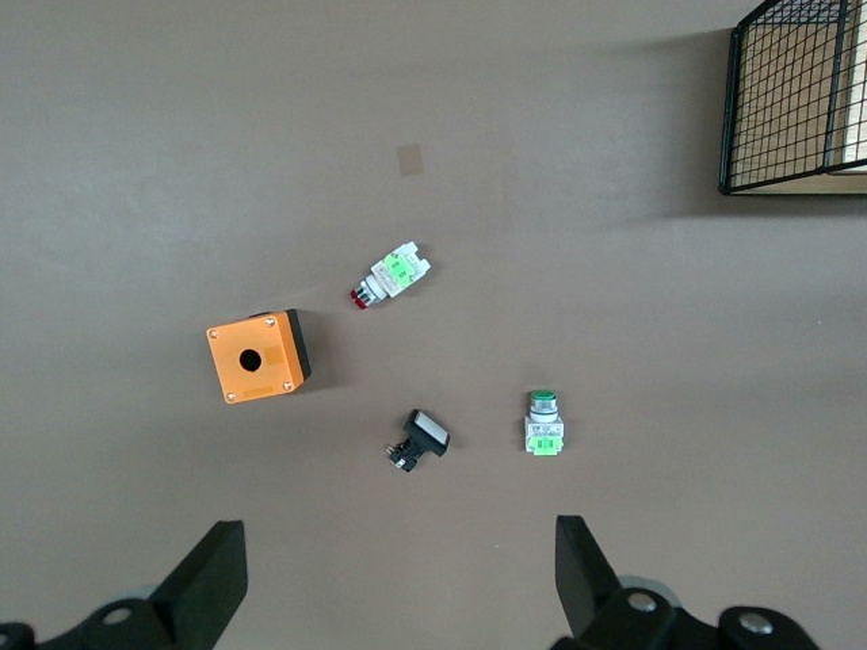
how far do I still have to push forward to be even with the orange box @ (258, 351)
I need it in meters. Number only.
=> 0.338
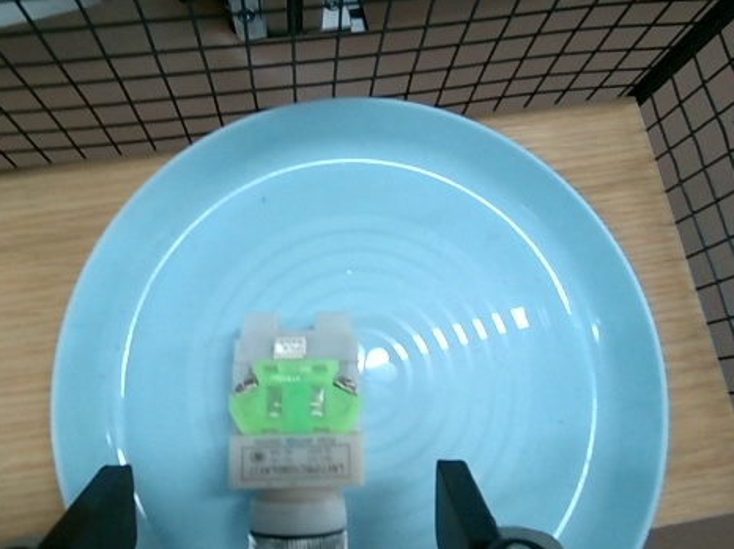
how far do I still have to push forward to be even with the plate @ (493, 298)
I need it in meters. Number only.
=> 0.049
